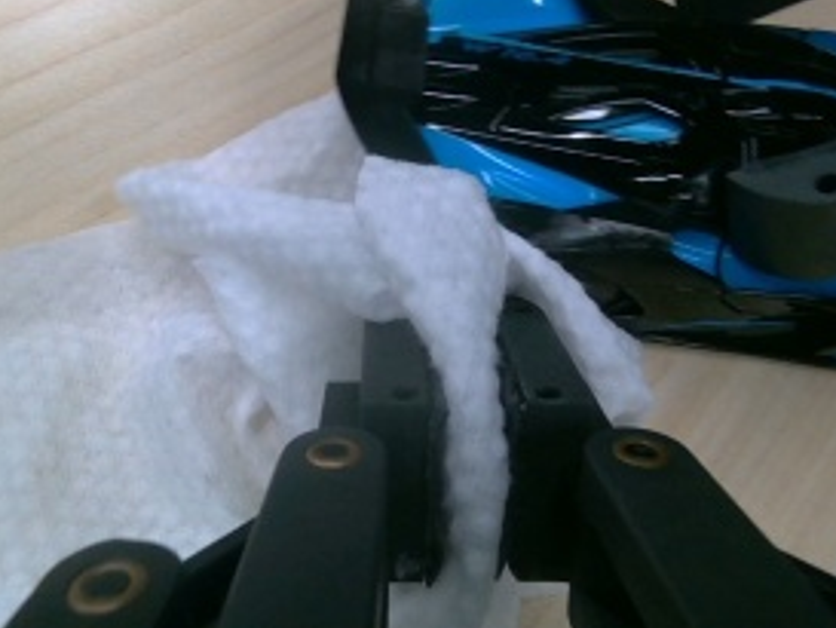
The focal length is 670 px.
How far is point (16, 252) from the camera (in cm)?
11.3
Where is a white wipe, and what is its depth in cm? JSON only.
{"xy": [108, 363], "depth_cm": 10.8}
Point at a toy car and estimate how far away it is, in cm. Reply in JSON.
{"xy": [632, 114], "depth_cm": 10.7}
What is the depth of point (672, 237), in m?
0.103
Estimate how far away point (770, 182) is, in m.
0.088
